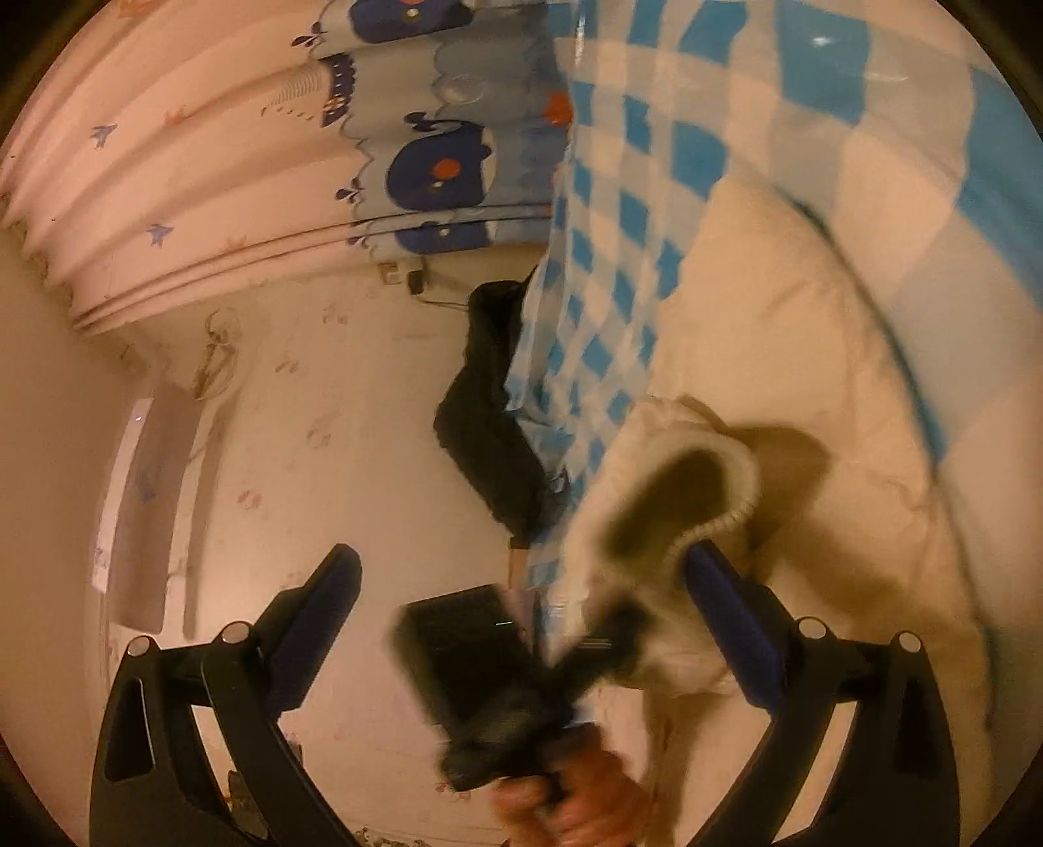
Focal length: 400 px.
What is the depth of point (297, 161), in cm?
61.0
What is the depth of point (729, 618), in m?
0.08
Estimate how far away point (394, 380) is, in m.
1.27
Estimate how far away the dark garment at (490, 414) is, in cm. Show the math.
True span ≈ 57.5 cm
Edges: (470, 296), (511, 533)
Span in the image = √((511 - 470)² + (533 - 296)²) = 241 px
Distance from the camera = focal length × true span / span in the image = 400 × 57.5 / 241 = 95.4 cm
